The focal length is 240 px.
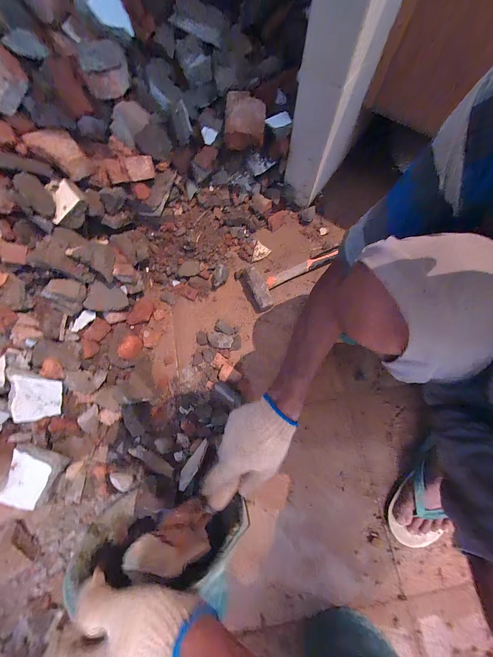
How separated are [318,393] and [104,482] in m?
0.524

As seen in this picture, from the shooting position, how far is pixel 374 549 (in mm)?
497

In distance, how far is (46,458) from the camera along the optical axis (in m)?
0.456

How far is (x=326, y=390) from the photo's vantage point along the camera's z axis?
0.574 meters

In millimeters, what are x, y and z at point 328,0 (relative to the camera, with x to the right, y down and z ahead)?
(116, -466, 337)

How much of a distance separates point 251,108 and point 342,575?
39.41 inches

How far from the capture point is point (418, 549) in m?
0.494

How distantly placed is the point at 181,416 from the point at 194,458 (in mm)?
109

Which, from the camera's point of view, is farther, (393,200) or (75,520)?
(75,520)

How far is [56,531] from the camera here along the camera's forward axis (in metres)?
0.496

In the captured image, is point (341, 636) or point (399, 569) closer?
point (341, 636)

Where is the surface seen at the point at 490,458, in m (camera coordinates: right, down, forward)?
(0.314, 0.167, 0.306)

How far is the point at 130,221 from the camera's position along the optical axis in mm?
570

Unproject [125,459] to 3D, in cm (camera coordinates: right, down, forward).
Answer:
(-27.1, 29.3, 53.0)

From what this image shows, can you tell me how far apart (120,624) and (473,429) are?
49.8cm

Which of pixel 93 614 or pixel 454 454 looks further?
pixel 454 454

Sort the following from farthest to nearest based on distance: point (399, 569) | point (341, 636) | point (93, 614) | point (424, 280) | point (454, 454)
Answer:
point (399, 569), point (341, 636), point (454, 454), point (93, 614), point (424, 280)

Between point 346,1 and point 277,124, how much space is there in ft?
0.593

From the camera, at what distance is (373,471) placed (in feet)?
1.744

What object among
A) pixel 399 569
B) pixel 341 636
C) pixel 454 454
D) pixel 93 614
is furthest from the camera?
pixel 399 569

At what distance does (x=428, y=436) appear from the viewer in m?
0.536

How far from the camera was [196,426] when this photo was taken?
551mm

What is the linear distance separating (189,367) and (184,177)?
0.459 metres
